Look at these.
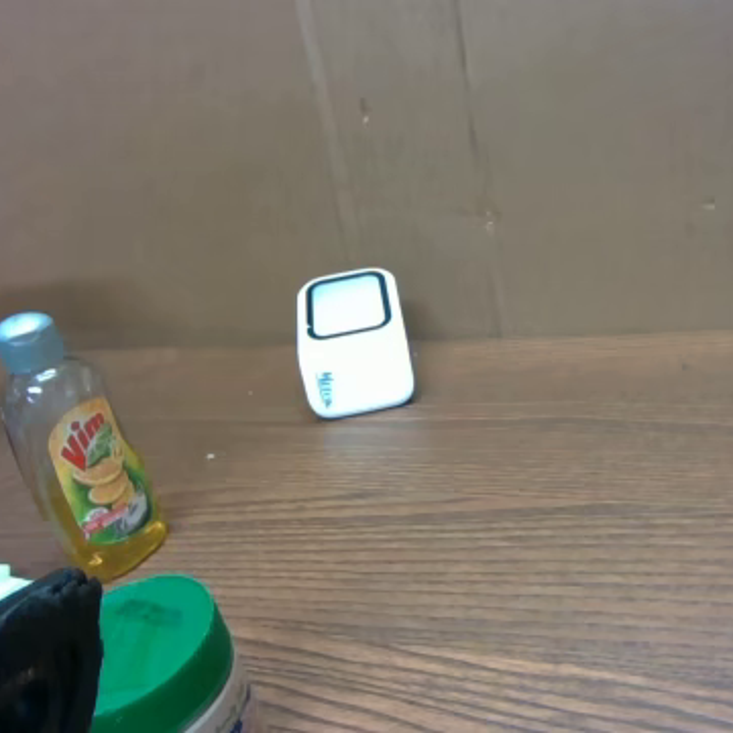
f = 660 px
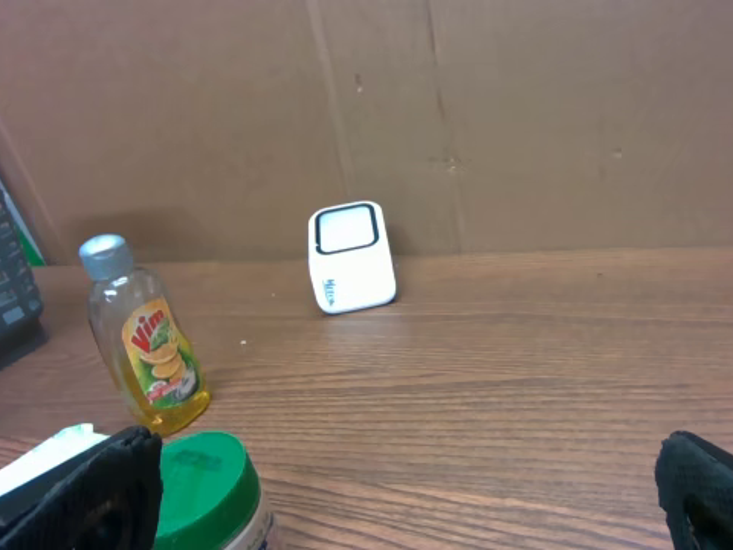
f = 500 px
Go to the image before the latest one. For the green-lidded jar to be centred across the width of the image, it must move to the right.
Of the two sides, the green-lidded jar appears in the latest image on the left.
